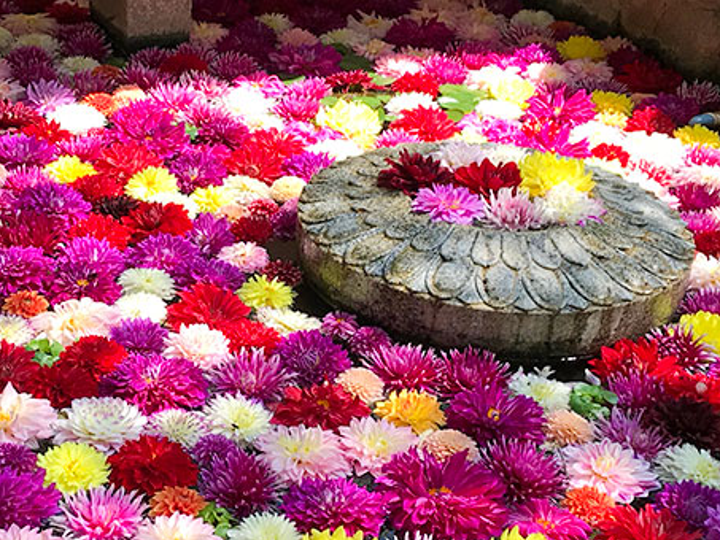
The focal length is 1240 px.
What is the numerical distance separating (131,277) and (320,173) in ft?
2.41

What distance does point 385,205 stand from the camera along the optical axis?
3.68 meters

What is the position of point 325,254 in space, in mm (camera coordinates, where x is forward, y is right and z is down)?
(3481, -98, -42)

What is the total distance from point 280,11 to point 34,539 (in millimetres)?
3871

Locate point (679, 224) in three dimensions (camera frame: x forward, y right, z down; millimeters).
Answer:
(3792, 945, -132)

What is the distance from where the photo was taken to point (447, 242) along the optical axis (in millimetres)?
3462

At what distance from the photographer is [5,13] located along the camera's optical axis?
5522 millimetres

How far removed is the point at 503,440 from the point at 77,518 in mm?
1035

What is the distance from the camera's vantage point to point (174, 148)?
437 centimetres

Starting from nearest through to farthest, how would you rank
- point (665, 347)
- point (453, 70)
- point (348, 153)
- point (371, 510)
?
point (371, 510), point (665, 347), point (348, 153), point (453, 70)

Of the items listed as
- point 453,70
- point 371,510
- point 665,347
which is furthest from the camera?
point 453,70

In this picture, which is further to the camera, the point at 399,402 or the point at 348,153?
the point at 348,153

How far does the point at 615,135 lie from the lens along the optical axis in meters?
4.84

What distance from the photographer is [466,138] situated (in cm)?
465

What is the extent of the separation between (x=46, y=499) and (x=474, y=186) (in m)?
1.67

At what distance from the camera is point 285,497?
2.69 metres

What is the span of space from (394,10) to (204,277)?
2.90 meters

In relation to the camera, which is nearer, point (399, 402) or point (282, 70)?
point (399, 402)

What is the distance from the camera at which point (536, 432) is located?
305cm

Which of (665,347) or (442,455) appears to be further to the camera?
(665,347)

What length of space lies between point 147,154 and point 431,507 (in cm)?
205

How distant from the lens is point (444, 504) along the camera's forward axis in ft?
8.77

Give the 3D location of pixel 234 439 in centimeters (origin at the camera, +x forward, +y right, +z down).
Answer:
(291, -30, 40)
